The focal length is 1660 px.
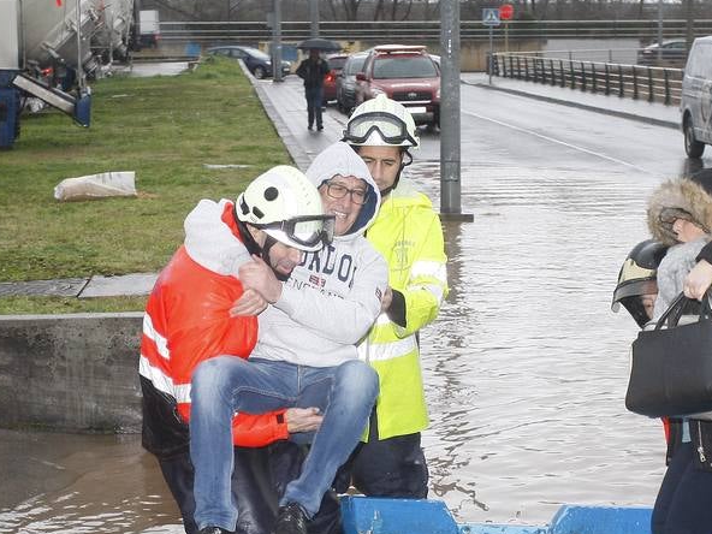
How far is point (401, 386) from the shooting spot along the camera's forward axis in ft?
19.3

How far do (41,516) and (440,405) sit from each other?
2.75m

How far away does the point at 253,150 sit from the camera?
2274cm

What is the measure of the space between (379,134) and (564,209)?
1314 centimetres

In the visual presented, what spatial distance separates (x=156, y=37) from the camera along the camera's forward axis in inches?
2812

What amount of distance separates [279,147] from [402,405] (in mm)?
17721

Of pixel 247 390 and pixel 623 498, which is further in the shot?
pixel 623 498

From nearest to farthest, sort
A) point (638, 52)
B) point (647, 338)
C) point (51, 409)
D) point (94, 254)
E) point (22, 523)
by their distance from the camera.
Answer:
point (647, 338)
point (22, 523)
point (51, 409)
point (94, 254)
point (638, 52)

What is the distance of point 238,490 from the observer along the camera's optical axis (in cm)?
546

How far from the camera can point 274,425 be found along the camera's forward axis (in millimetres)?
5482

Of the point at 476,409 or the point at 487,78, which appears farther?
the point at 487,78

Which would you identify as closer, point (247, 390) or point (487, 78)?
point (247, 390)

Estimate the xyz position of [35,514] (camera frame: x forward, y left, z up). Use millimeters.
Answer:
(7585, 1467, -1132)

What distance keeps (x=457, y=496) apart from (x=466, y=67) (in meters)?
67.4

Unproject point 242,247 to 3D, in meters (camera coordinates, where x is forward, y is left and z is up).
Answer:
(5.32, 0.36, 0.06)

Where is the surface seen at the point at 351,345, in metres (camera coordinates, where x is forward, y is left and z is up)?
(5.60, 0.01, -0.27)

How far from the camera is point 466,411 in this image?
367 inches

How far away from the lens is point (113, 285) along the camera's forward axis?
10851 mm

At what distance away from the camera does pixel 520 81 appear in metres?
58.7

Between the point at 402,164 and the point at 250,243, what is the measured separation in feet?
3.05

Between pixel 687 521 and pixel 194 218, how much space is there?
1819 mm

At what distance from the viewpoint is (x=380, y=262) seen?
18.3 ft

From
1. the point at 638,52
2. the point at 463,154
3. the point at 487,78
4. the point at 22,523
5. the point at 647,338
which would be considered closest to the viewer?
the point at 647,338
